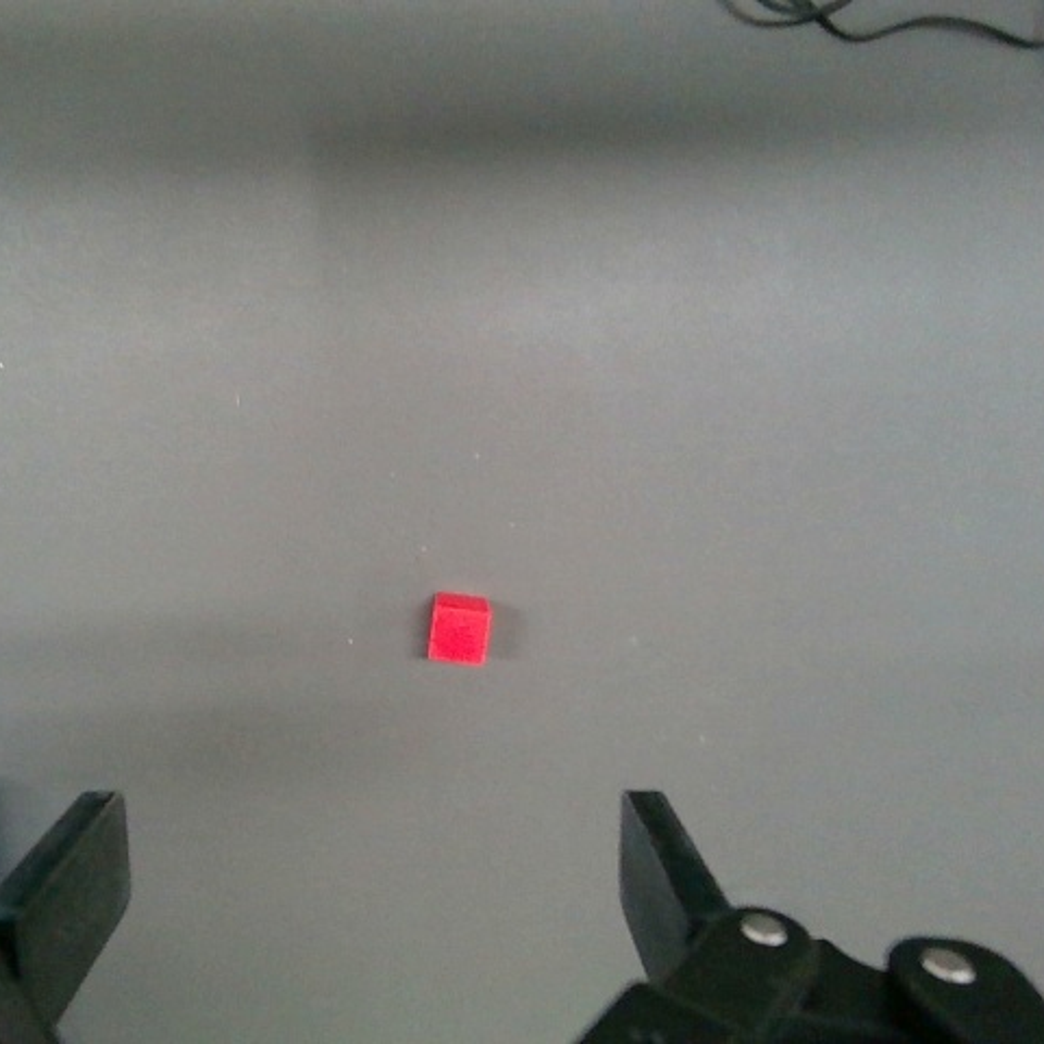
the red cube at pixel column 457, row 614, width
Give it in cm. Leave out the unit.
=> 3.6
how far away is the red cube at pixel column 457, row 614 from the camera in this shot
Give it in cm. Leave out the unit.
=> 53.6
